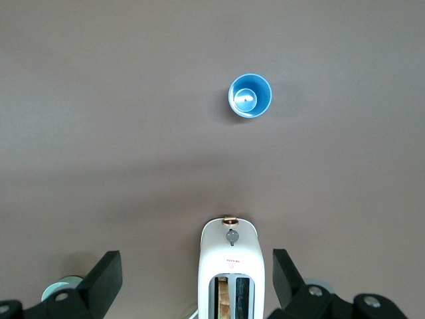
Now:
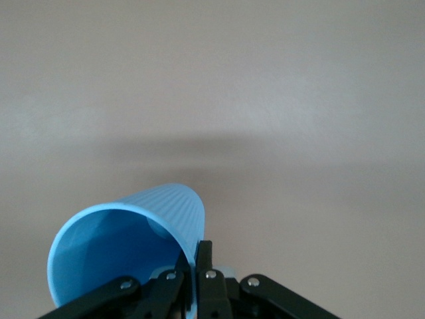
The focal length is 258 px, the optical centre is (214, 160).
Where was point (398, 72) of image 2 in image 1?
[344, 19]
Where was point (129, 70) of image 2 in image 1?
[156, 31]
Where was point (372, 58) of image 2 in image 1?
[326, 10]
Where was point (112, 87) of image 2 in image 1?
[144, 44]
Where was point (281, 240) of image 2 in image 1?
[275, 147]
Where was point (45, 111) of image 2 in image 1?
[93, 66]
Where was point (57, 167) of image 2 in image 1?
[104, 109]
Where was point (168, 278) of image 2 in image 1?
on the gripper
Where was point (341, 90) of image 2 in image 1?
[308, 34]
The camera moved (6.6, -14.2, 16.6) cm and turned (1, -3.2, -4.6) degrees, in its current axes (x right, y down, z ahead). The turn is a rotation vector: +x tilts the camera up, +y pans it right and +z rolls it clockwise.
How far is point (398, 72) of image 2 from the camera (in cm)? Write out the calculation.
Match in image 1: (344, 19)
Lens distortion: small
Corrected for the turn = (344, 19) rotated by (-1, 3.2, 4.6) degrees = (372, 32)
Parallax in y = 32 - 72 = -40 px
Pixels from centre = 32 - 160 = -128 px
Depth = (focal length · move down - pixels from centre · move ahead) / parallax = (258 · (-14.2) - (-128) · 16.6) / (-40) = (-3663.6 - (-2124.8)) / (-40) = -1538.8 / (-40) = 38.5 cm
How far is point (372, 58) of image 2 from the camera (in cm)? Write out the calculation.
Match in image 1: (326, 10)
Lens distortion: small
Corrected for the turn = (326, 10) rotated by (-1, 3.2, 4.6) degrees = (354, 22)
Parallax in y = 22 - 58 = -36 px
Pixels from centre = 22 - 160 = -138 px
Depth = (focal length · move down - pixels from centre · move ahead) / parallax = (258 · (-14.2) - (-138) · 16.6) / (-36) = (-3663.6 - (-2290.8)) / (-36) = -1372.8 / (-36) = 38.1 cm
